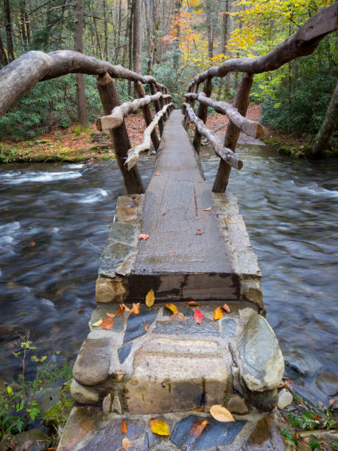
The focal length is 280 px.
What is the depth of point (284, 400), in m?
2.291
